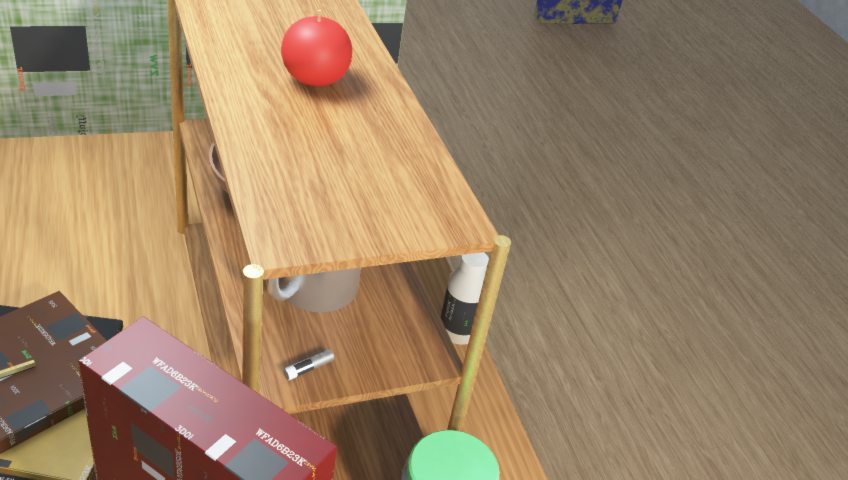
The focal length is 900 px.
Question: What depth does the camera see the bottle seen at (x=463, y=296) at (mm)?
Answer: The z-distance from the camera to the bottle seen at (x=463, y=296) is 983 millimetres.

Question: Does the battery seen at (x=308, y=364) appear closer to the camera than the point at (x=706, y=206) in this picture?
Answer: yep

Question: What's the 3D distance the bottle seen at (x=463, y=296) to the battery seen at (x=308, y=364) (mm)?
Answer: A string stretched from the bottle seen at (x=463, y=296) to the battery seen at (x=308, y=364) would measure 277 millimetres.

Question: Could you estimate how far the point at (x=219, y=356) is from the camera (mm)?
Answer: The point at (x=219, y=356) has a depth from the camera of 954 millimetres.

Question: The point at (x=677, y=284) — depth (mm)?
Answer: Seen from the camera, the point at (x=677, y=284) lies at a depth of 2211 millimetres.

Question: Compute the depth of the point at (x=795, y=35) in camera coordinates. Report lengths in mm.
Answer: Along the camera's viewing axis, the point at (x=795, y=35) is 3472 millimetres out.

